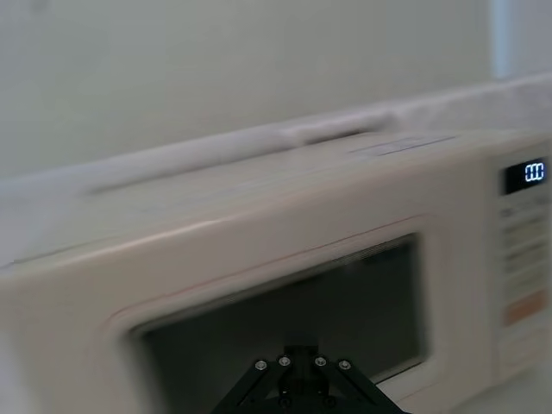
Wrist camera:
What's the range from the camera to the surface at (427, 191) in millimetres? Reply in plain English.
Answer: I'd estimate 263 millimeters.
Work out how far the surface at (392, 228) is from the camera's viewpoint. Measure in millimetres. Reply in plain English.
Answer: 257 millimeters or so.
The surface at (179, 71) and the surface at (526, 295): distance in millimetres? Reply in plain English.
Answer: Around 550 millimeters.
